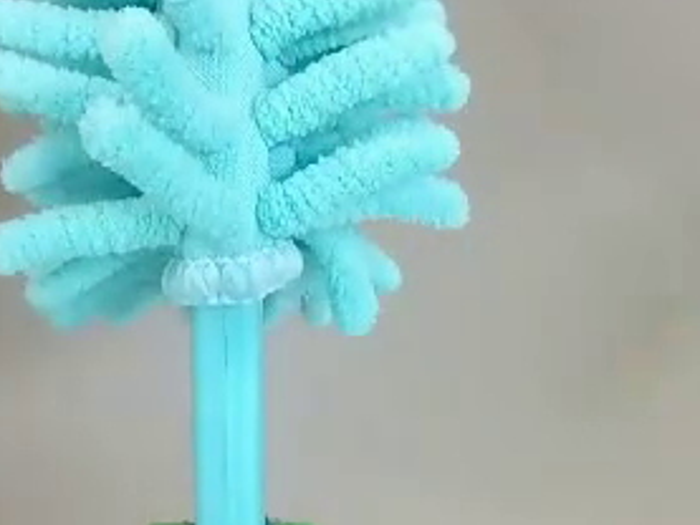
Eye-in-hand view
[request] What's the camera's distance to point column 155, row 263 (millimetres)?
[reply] 120 mm
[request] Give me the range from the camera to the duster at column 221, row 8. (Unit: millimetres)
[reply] 109 mm
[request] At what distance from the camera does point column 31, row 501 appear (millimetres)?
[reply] 341 mm
